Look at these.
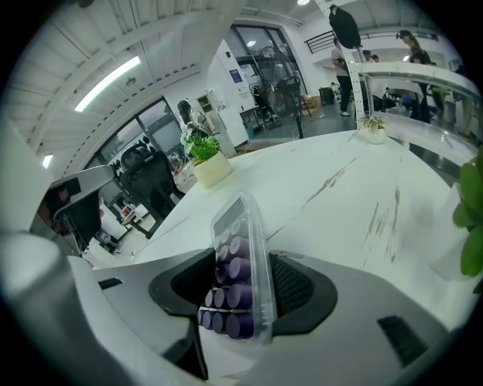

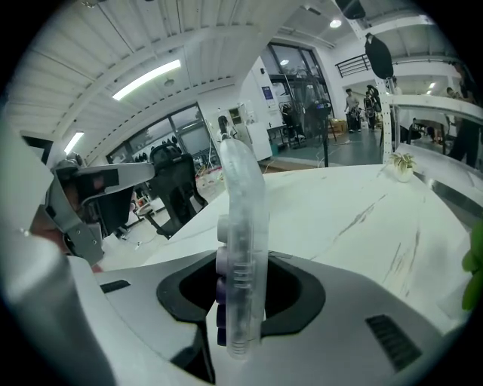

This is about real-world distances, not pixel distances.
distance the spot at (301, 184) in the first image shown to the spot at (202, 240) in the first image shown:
20.6 cm
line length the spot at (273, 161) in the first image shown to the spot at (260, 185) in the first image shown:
10.4 cm
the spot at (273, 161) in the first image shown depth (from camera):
30.4 cm
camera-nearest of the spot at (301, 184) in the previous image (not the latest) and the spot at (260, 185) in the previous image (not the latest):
The spot at (301, 184) in the previous image (not the latest)
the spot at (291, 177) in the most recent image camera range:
37.1 cm
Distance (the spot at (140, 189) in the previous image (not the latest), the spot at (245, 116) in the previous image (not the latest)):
333.0 cm
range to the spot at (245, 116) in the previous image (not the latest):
297.1 cm
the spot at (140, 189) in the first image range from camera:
65.7 cm
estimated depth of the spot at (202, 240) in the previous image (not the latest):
19.0 cm
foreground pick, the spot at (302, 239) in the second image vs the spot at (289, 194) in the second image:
The spot at (302, 239) in the second image
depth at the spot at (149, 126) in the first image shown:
231.2 cm
